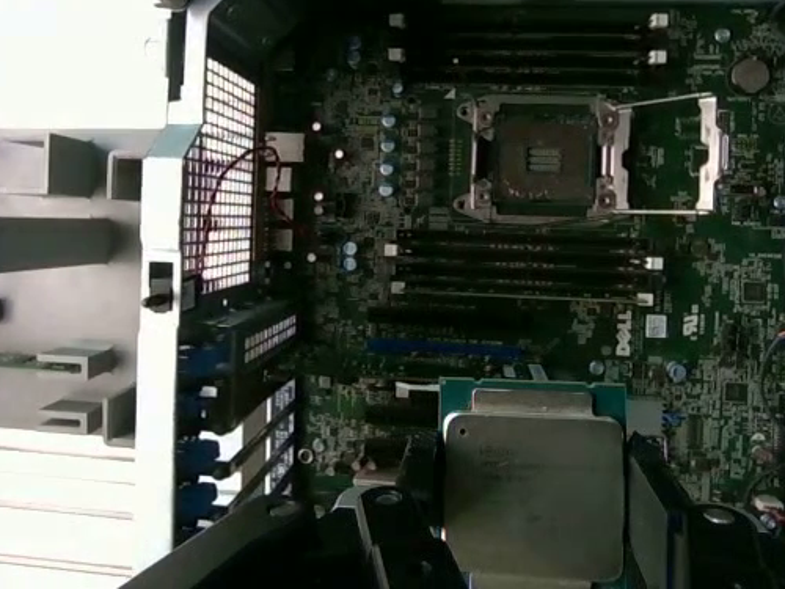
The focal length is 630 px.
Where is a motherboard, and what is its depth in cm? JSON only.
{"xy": [542, 195], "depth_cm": 36.7}
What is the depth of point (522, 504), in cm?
14.8
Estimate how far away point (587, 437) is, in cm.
14.8
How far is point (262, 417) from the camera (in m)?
0.328
